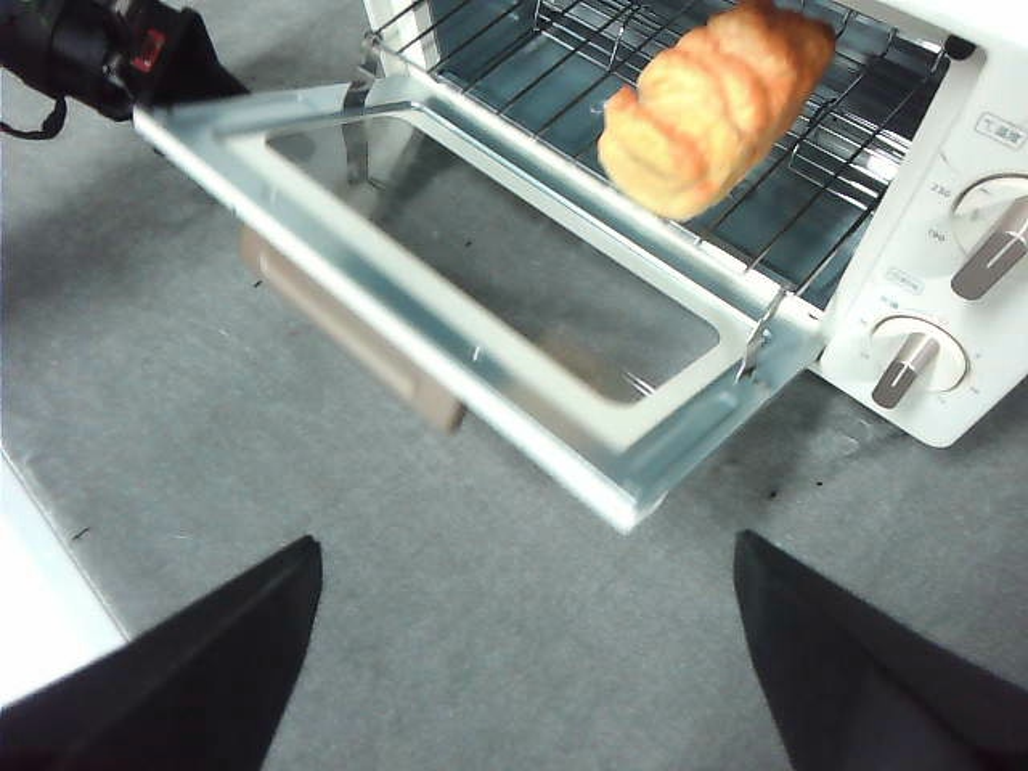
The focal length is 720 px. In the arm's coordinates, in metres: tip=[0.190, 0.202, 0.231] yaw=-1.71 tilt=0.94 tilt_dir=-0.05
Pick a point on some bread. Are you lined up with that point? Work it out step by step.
Bread: at (715, 106)
Going straight down, the gripper lands at: (581, 729)
Offset right in the image: about 0.066 m
Offset up in the image: about 0.208 m
Image right, in the arm's axes = (cos(yaw), sin(yaw)) = (cos(-1.71), sin(-1.71)) = (-0.139, -0.990)
Image up, in the arm's axes = (-sin(yaw), cos(yaw)) = (0.990, -0.139)
Move = offset right * image right + offset up * image up = 0.066 * (-0.139, -0.990) + 0.208 * (0.990, -0.139) = (0.197, -0.094) m
Goal = tip + move = (0.190, 0.202) + (0.197, -0.094) = (0.387, 0.108) m
Length of the move = sqrt(0.197^2 + (-0.094)^2) = 0.218 m
Lined up (within 0.02 m)? 0.218 >= 0.02, so no
